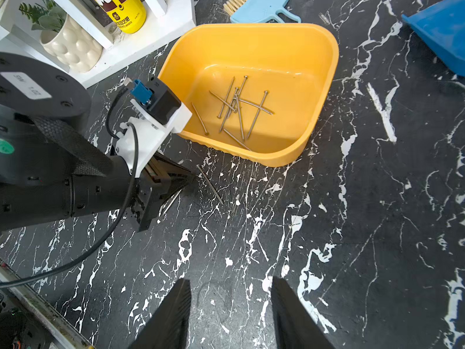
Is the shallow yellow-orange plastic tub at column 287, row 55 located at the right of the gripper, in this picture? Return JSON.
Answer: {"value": true}
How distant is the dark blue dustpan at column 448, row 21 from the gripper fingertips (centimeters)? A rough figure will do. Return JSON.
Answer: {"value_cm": 37}
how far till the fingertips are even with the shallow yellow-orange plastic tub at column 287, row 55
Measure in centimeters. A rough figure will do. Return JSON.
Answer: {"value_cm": 25}
